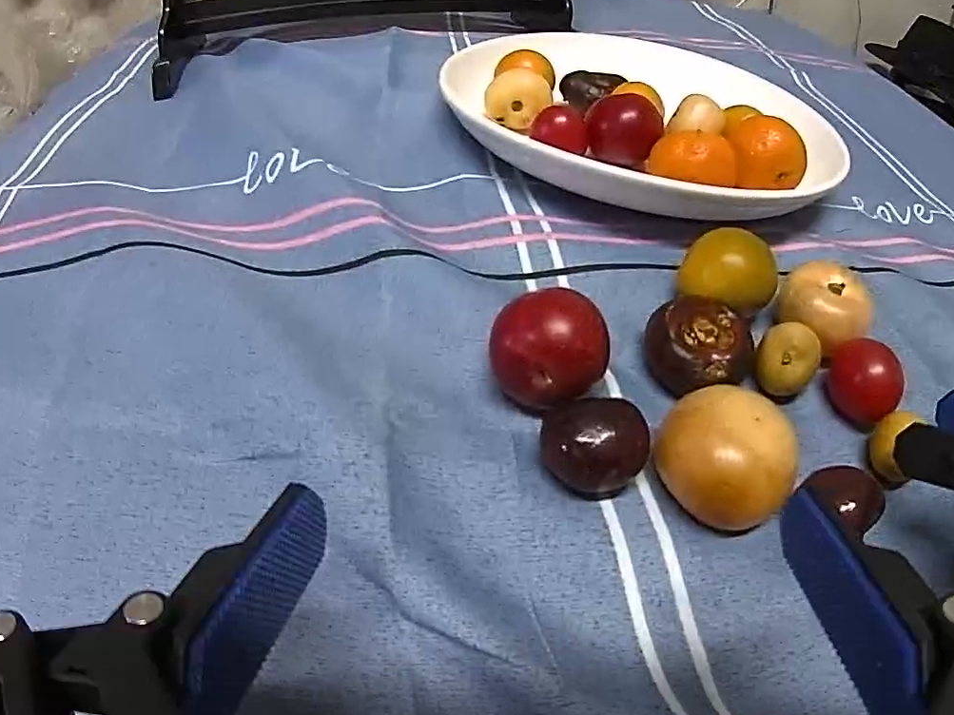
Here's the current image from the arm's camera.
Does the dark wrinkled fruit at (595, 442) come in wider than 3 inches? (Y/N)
N

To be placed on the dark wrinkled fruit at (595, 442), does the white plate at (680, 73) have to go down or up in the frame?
down

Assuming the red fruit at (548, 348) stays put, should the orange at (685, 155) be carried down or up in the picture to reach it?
down

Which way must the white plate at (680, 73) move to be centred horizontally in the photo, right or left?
left

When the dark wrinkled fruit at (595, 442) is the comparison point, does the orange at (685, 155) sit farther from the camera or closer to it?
farther

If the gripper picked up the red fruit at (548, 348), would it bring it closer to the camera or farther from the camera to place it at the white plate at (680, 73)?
farther

